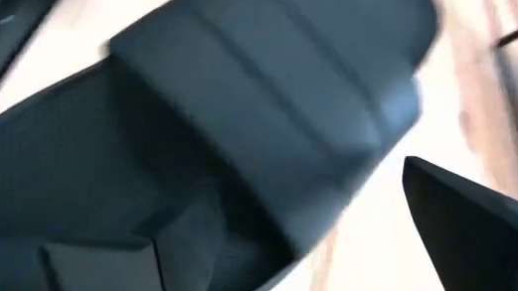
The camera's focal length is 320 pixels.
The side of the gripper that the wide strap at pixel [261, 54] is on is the left.
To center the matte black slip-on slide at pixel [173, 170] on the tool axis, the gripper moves five centimetres to the left and zero centimetres down.
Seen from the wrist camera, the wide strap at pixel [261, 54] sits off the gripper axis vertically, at four centimetres up.
